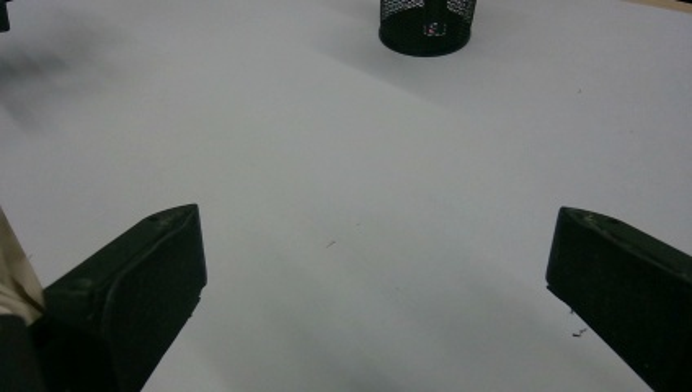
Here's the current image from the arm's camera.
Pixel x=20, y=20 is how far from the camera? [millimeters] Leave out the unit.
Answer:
397
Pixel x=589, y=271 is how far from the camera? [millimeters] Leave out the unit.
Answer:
77
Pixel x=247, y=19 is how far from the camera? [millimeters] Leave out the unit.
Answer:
369
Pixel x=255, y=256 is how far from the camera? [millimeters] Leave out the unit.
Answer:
189
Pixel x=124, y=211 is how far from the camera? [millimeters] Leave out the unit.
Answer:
214
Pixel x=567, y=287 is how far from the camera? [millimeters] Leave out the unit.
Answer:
83
